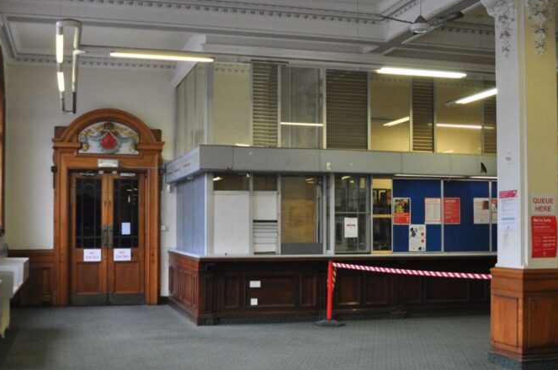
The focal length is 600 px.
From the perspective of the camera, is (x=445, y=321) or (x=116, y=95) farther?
(x=116, y=95)

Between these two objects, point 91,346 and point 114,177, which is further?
point 114,177

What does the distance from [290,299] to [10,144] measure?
17.4 ft

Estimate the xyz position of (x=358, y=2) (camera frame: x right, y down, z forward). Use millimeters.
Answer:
(1074, -2485, 8354)

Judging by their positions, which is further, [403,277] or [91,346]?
[403,277]

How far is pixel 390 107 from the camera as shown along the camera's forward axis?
9440 millimetres

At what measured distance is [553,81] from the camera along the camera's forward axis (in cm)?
610

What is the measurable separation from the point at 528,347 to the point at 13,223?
7803 mm

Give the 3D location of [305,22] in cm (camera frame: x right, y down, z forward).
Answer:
(36, -225, 845)

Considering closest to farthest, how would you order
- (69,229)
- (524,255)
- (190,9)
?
(524,255) → (190,9) → (69,229)

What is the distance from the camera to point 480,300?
9503 mm

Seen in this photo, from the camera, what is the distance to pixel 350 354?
6369 millimetres

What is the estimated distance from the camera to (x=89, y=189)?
10.1 meters

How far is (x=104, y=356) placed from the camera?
601cm

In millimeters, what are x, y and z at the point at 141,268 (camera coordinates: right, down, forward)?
(-2383, 1454, 10203)

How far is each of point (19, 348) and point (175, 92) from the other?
5463 millimetres

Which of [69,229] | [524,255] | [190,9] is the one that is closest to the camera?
[524,255]

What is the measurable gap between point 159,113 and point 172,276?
112 inches

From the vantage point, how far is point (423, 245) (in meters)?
9.26

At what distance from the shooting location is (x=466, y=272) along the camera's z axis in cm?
935

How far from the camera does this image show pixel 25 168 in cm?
972

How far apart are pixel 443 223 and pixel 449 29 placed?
9.49ft

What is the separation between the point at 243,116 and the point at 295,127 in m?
0.80
